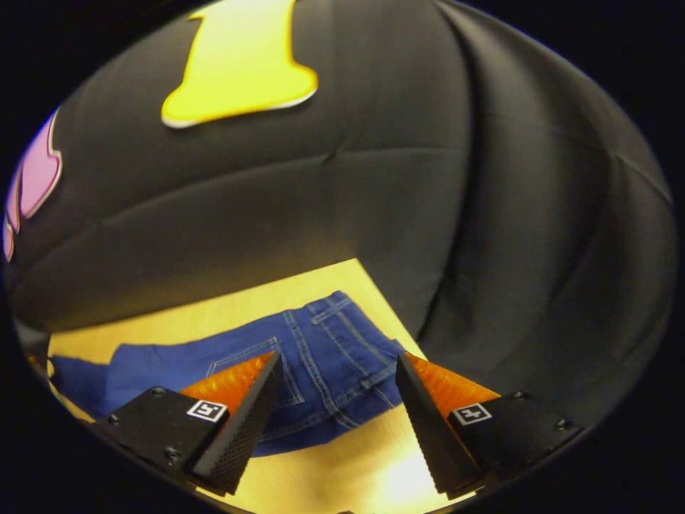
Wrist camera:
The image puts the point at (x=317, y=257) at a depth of 38.3 cm.
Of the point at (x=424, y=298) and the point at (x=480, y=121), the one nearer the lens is the point at (x=480, y=121).
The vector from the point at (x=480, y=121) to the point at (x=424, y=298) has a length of 56.5 cm.
